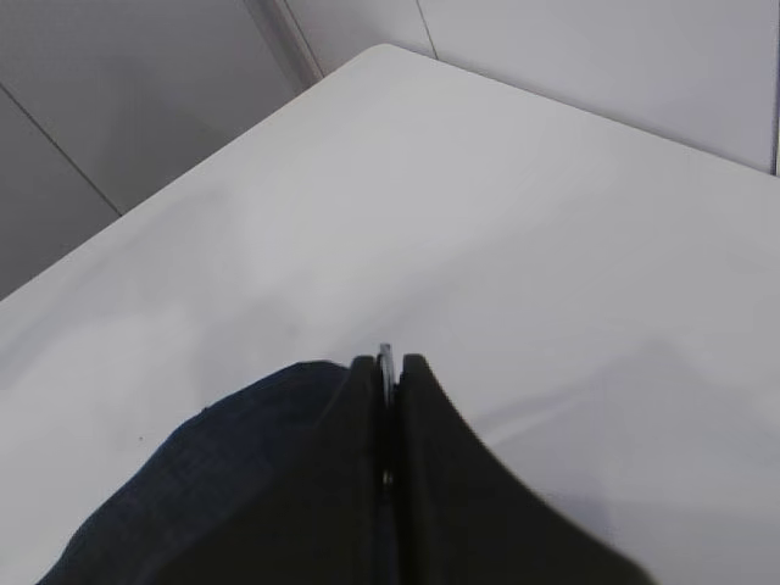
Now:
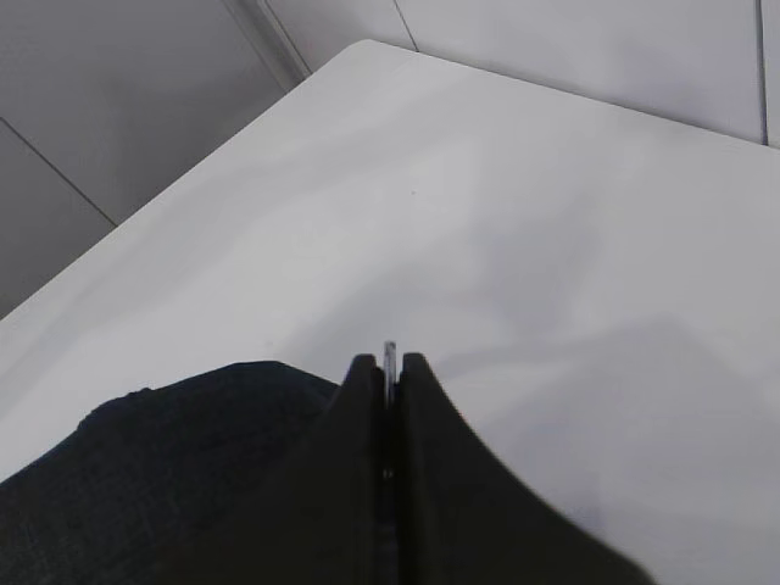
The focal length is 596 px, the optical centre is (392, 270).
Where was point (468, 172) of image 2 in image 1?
[485, 180]
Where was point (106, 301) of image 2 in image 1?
[118, 286]
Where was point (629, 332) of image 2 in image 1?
[639, 339]
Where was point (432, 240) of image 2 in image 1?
[448, 243]
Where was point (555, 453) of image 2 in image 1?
[566, 449]
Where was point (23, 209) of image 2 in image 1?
[29, 190]
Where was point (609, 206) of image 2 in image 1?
[622, 220]
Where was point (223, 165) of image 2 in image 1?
[238, 159]
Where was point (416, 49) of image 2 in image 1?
[435, 56]
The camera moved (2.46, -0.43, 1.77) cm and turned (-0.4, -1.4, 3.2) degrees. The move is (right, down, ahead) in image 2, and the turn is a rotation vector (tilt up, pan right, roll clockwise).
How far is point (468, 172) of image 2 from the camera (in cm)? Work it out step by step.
In image 1: (485, 180)
Lens distortion: small
With the camera's turn undone = (485, 180) rotated by (0.4, 1.4, -3.2) degrees = (495, 170)
Parallax in x = 495 - 468 = 27 px
Pixels from centre = 495 - 392 = 103 px
Depth = (focal length · move right - pixels from centre · move ahead) / parallax = (596 · 2.46 - 103 · 1.77) / 27 = (1466.16 - 182.31) / 27 = 1283.85 / 27 = 47.5 cm
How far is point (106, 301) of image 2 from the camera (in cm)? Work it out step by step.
In image 1: (118, 286)
Lens distortion: small
With the camera's turn undone = (118, 286) rotated by (0.4, 1.4, -3.2) degrees = (137, 296)
Parallax in x = 137 - 106 = 31 px
Pixels from centre = 137 - 392 = -255 px
Depth = (focal length · move right - pixels from centre · move ahead) / parallax = (596 · 2.46 - (-255) · 1.77) / 31 = (1466.16 - (-451.35)) / 31 = 1917.51 / 31 = 61.9 cm
